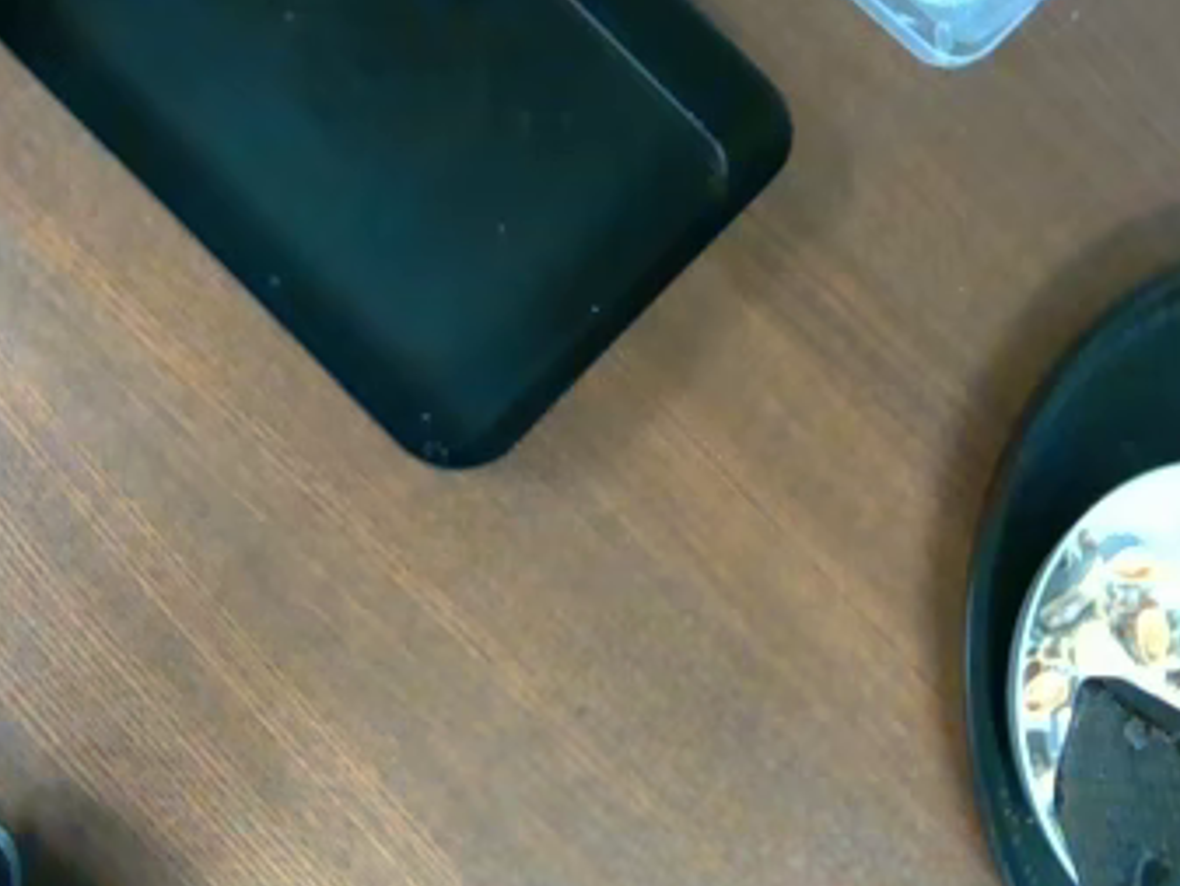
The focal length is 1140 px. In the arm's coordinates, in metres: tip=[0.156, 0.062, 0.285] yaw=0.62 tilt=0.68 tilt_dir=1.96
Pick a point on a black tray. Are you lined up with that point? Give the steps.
Black tray: at (404, 82)
Where the gripper would land if it went straight down: (348, 620)
Gap right in the image ~ 0.012 m
Gap up in the image ~ 0.196 m
Image right, in the arm's axes = (cos(yaw), sin(yaw)) = (cos(0.62), sin(0.62)) = (0.814, 0.581)
Image up, in the arm's axes = (-sin(yaw), cos(yaw)) = (-0.581, 0.814)
Move = gap right * image right + gap up * image up = 0.012 * (0.814, 0.581) + 0.196 * (-0.581, 0.814) = (-0.104, 0.167) m
Target = tip + move = (0.156, 0.062) + (-0.104, 0.167) = (0.052, 0.229) m
Distance to move = sqrt((-0.104)**2 + 0.167**2) = 0.197 m
Lined up (within 0.02 m)? 0.197 >= 0.02, so no
